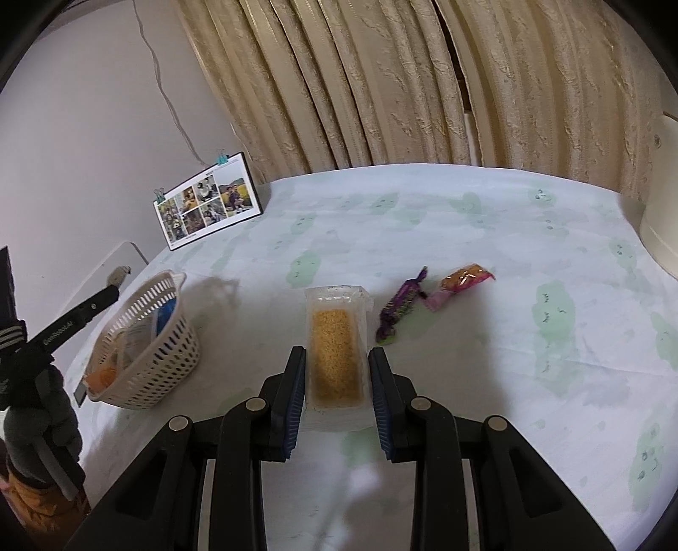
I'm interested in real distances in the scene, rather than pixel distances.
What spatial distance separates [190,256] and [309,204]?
0.898 ft

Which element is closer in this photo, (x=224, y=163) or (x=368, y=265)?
(x=368, y=265)

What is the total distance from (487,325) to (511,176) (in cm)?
25.9

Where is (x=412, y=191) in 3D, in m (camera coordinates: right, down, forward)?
(0.116, -0.150, 0.373)

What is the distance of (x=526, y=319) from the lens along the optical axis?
0.554 feet

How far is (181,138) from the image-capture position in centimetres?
87.9

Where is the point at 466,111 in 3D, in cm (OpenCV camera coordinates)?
(38.1, -52.4, 56.8)

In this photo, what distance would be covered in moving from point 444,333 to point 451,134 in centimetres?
69.5

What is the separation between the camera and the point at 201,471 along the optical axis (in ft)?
0.190

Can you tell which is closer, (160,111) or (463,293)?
(463,293)

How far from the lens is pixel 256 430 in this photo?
0.070 meters

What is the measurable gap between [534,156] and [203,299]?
3.011 ft

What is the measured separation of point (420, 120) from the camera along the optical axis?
63.2cm

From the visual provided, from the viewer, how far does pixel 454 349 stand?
17.8cm

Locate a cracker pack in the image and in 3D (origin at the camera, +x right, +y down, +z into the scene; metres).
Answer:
[336,339], at (-0.001, 0.025, 0.123)

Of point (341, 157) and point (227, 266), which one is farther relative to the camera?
point (341, 157)

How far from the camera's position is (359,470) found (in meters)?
0.135

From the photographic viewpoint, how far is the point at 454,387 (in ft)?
0.515
